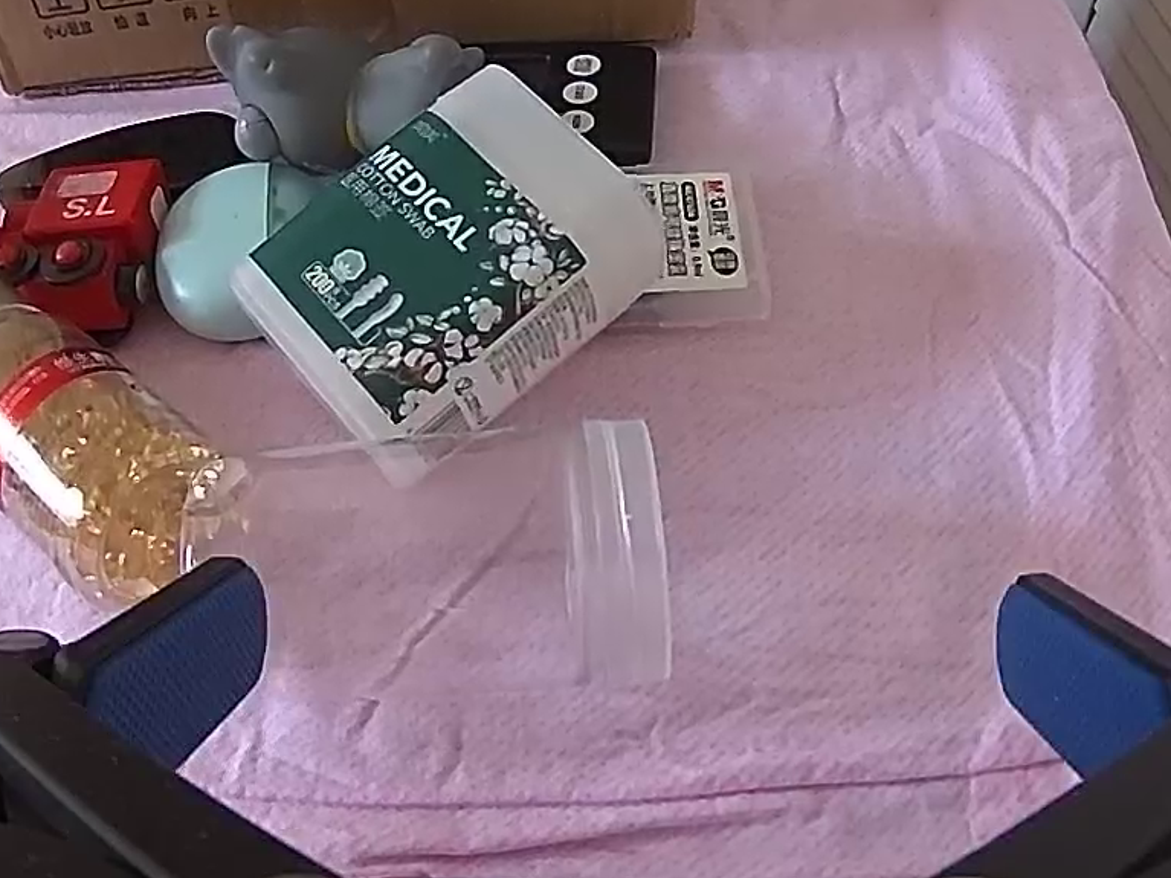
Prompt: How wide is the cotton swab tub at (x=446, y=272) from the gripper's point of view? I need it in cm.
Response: approximately 8.3 cm

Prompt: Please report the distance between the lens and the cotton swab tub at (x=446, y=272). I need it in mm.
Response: approximately 243 mm

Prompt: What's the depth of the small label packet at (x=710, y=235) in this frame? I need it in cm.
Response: approximately 30.2 cm

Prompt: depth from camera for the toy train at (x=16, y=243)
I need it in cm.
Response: approximately 27.9 cm

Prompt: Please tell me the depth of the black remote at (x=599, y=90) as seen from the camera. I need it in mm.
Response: approximately 347 mm

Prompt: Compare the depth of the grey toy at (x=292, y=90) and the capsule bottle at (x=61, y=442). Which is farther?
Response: the grey toy

